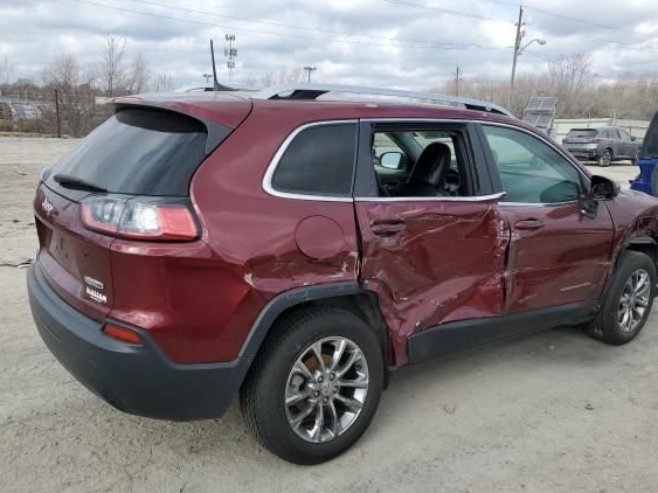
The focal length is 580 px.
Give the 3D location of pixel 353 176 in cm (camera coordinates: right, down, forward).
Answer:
(12, -35, 294)

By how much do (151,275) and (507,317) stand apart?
2.27 metres

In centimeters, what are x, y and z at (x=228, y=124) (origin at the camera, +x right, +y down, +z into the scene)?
(-45, -55, 264)

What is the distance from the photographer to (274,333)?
2.73m

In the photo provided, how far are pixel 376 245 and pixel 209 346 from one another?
37.9 inches

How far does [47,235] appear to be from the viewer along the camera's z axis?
10.1ft

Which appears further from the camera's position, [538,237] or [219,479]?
[538,237]

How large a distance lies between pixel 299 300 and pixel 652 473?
2.00 meters

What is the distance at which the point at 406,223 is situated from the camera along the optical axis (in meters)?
3.05

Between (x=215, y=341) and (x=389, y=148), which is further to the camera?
(x=389, y=148)

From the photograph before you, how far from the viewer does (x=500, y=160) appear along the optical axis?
368cm

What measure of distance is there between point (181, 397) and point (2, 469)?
40.7 inches

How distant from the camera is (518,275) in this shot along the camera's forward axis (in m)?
3.65

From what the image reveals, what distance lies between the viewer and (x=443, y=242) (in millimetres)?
3231

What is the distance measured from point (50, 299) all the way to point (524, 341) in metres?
3.47

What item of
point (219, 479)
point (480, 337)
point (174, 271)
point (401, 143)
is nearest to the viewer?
point (174, 271)

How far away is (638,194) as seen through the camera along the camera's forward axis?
4750 mm

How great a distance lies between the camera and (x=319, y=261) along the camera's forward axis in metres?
2.72

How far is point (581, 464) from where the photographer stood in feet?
9.75

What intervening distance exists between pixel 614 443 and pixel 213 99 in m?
2.81

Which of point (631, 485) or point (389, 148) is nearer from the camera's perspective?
point (631, 485)

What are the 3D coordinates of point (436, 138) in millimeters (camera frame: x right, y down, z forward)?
(666, -669, 3612)

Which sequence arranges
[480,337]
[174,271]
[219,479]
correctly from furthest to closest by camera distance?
1. [480,337]
2. [219,479]
3. [174,271]
